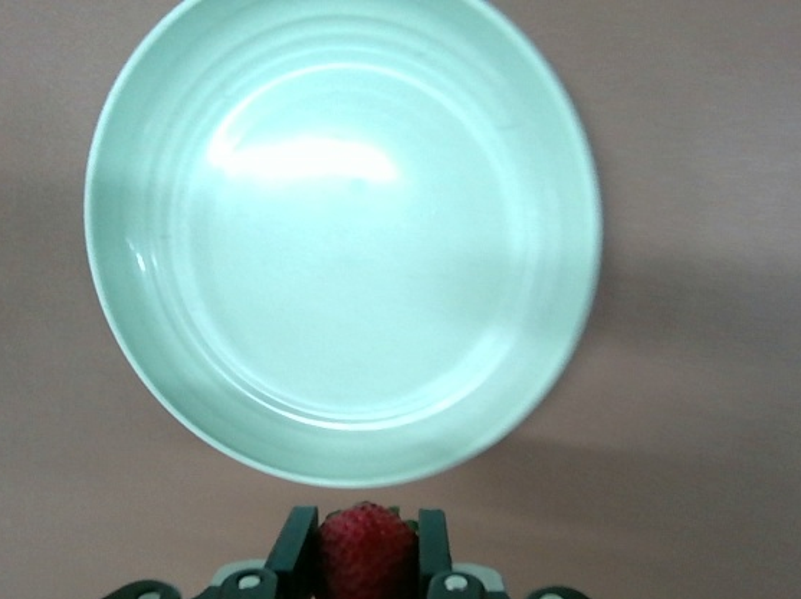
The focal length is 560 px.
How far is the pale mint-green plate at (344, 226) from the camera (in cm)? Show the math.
Physical span ≈ 19.7 cm
Edges: (88, 243), (600, 243)
Span in pixels = 600 - 88 = 512 px
Distance from the camera = focal length · physical span / span in pixels = 560 · 19.7 / 512 = 21.5 cm
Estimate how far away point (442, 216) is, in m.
0.222
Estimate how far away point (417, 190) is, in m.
0.221
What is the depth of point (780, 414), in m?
0.228
